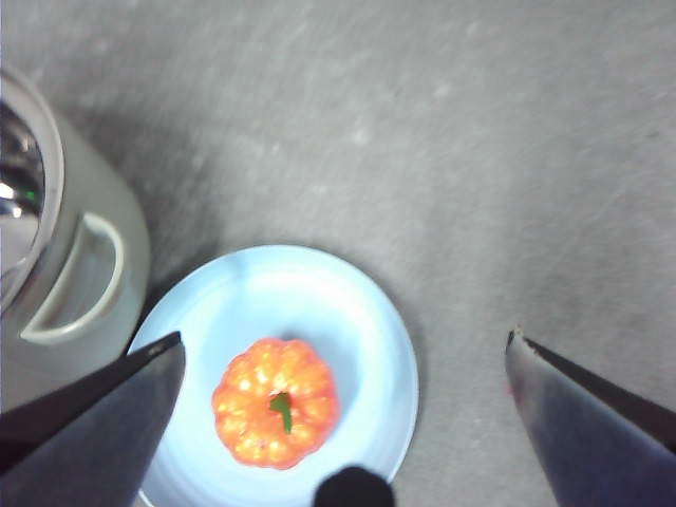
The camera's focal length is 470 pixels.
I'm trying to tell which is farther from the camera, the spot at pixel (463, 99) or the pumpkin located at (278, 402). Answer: The spot at pixel (463, 99)
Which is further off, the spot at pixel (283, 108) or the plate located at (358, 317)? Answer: The spot at pixel (283, 108)
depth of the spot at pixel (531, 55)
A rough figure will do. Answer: 0.45m
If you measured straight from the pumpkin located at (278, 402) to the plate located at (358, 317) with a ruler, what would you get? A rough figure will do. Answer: 0.10m
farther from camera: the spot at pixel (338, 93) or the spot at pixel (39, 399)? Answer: The spot at pixel (338, 93)
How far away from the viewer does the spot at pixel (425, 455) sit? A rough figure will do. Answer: 0.32m
